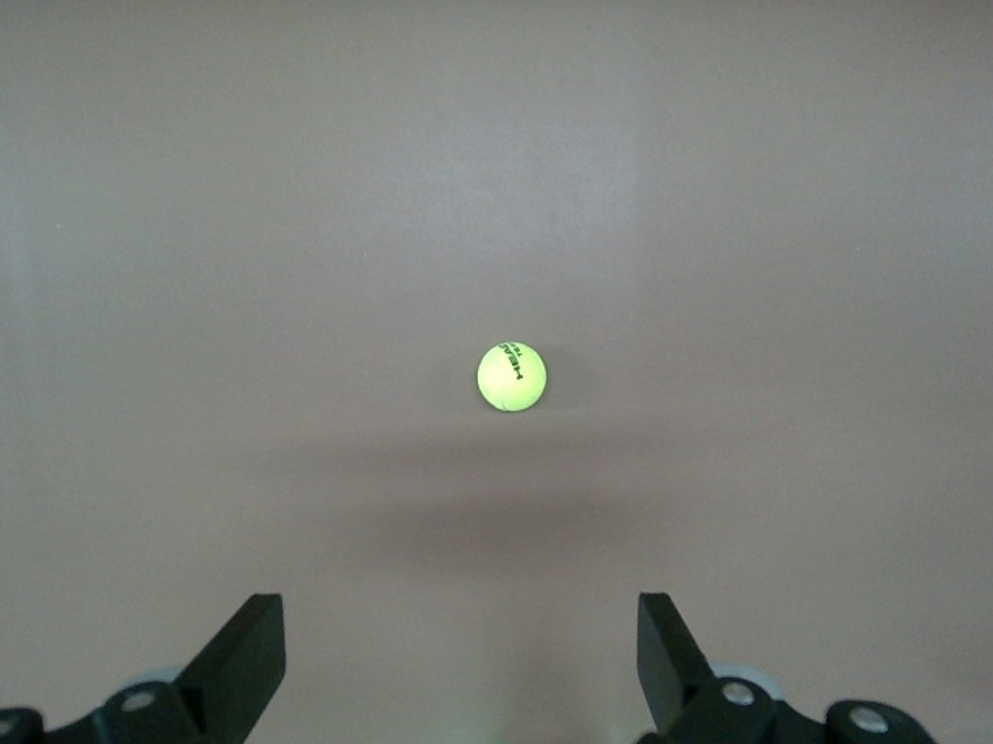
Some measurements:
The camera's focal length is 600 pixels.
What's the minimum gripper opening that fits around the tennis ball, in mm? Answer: approx. 63 millimetres
